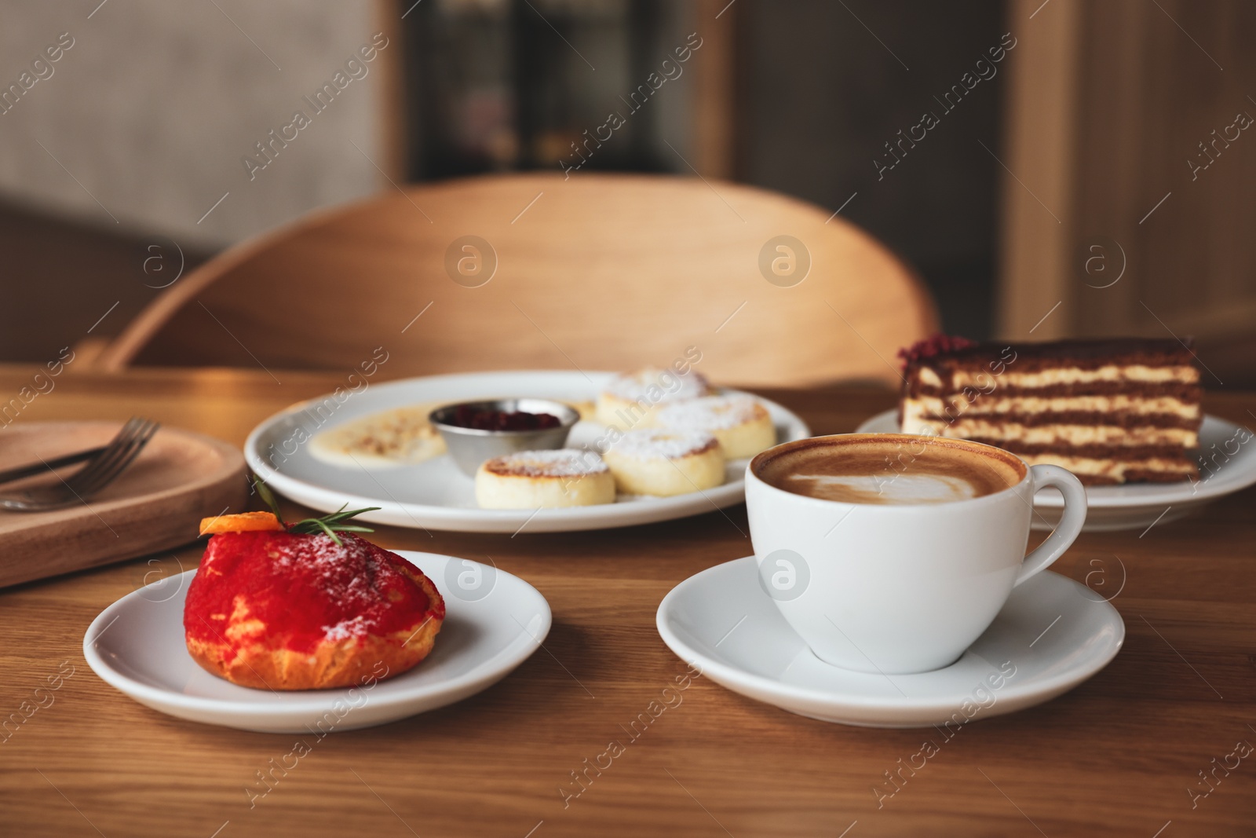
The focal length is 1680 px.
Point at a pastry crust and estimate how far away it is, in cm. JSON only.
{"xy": [305, 661], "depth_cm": 53.6}
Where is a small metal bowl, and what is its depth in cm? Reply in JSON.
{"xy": [502, 441], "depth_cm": 79.4}
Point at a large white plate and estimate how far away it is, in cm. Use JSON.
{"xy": [445, 481], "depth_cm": 79.3}
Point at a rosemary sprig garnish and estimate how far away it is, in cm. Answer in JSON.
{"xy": [315, 523], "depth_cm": 57.9}
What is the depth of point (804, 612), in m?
0.561
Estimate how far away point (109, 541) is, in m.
0.664
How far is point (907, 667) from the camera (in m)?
0.563
